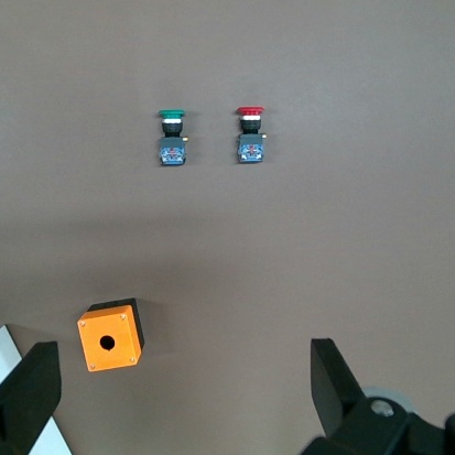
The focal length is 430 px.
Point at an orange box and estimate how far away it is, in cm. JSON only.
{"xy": [109, 327], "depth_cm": 60.1}
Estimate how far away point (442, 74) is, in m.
0.608
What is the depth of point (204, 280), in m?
0.652
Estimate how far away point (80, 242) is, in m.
0.649
